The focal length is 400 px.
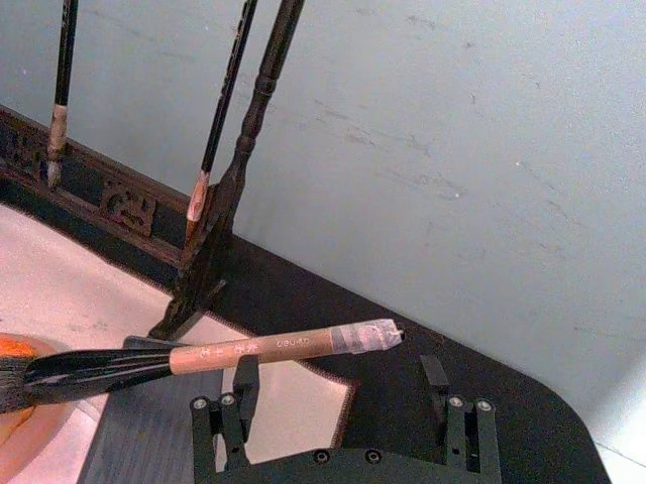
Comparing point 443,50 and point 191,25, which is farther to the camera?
point 191,25

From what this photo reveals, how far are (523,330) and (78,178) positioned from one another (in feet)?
1.51

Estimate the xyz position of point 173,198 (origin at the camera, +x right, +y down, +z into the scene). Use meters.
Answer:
(-0.109, -0.033, 0.292)

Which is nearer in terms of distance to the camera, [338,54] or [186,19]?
[338,54]

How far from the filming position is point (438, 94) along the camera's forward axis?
381mm

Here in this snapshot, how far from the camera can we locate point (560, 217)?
39.0 cm

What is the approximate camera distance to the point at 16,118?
30.6 cm

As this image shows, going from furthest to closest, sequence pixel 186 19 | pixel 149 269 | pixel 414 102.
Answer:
pixel 186 19, pixel 414 102, pixel 149 269

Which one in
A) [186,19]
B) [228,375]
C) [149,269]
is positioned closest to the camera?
[228,375]

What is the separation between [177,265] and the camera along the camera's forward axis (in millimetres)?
305

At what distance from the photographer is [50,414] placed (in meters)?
0.23

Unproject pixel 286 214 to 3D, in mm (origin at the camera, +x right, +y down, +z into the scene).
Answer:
(-41, -33, 468)

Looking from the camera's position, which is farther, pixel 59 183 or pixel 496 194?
pixel 496 194

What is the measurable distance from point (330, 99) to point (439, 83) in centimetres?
10.8

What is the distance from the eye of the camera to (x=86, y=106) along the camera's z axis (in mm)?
491

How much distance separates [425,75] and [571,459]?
1.259 feet

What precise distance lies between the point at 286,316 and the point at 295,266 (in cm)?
9.6

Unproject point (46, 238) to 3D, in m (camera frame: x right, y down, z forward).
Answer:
(-0.244, -0.004, 0.350)

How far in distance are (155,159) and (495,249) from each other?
1.344 ft

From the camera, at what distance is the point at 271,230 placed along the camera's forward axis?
0.48 metres

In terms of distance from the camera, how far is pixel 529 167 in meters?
0.38

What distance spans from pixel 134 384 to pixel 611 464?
539 millimetres

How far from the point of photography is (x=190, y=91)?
44.7 cm
